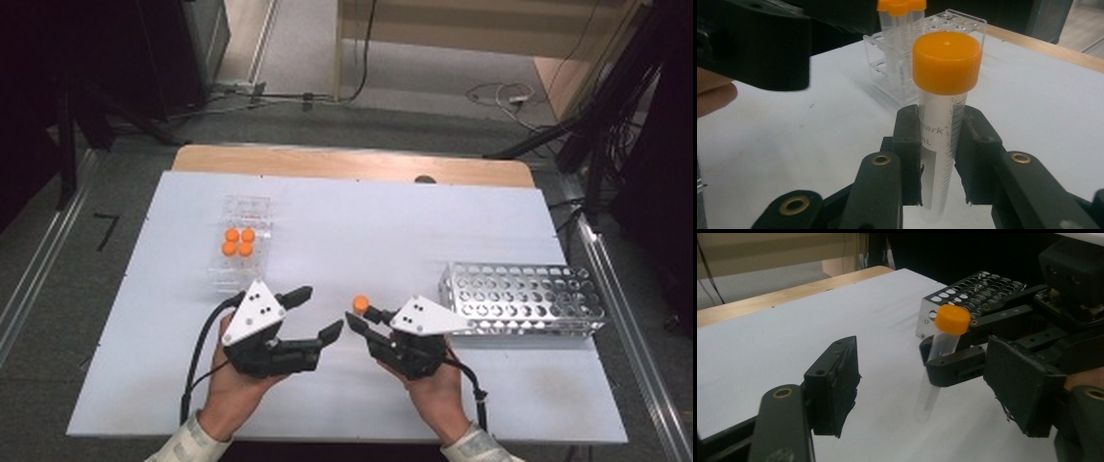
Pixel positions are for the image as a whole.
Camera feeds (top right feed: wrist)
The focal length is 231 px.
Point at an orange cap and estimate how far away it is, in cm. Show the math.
Position in the image: (946, 60)
Opposite edges: (913, 63), (979, 63)
Apparent size = 979 − 913 = 66 px
Actual size ≈ 1.7 cm
Depth = focal length × actual size / apparent size = 231 × 1.7 / 66 = 6.0 cm
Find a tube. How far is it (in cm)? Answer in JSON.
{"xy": [942, 131], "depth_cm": 7.3}
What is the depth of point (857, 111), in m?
0.299
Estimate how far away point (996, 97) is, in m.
0.311
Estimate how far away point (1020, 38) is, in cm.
49.9
